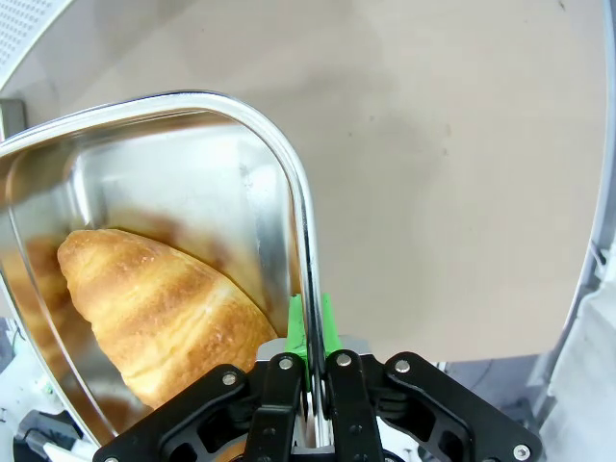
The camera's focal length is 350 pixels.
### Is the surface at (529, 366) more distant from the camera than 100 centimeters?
yes

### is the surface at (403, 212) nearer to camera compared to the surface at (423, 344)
yes

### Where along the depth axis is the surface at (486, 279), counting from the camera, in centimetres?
37.0

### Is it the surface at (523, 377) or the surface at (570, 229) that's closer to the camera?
surface at (570, 229)

